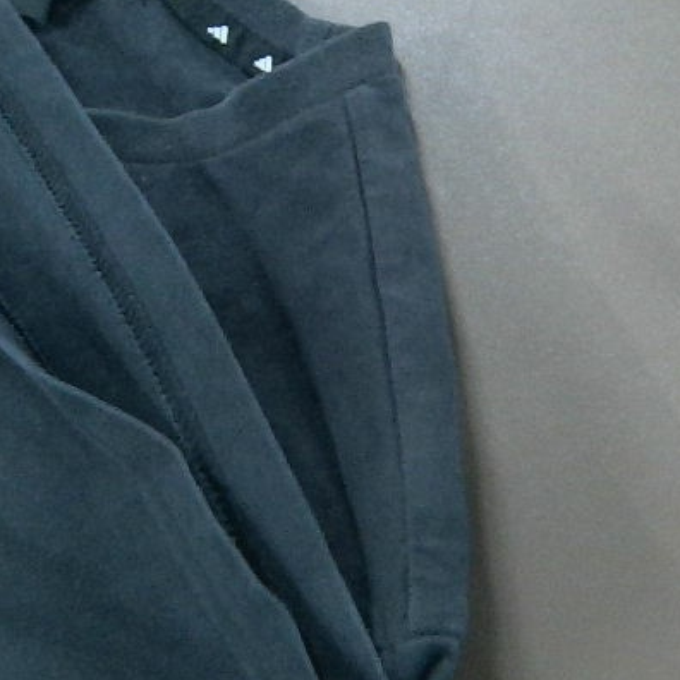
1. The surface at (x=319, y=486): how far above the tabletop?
0 mm
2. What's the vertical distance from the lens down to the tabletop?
200 mm
